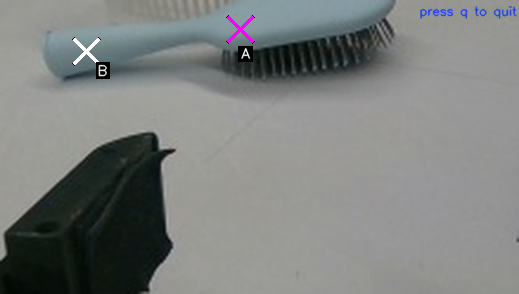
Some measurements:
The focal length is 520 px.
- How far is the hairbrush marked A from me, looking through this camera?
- I'd say 304 mm.
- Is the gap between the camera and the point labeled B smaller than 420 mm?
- Yes.
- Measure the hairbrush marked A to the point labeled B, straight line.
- About 103 mm, straight-line.
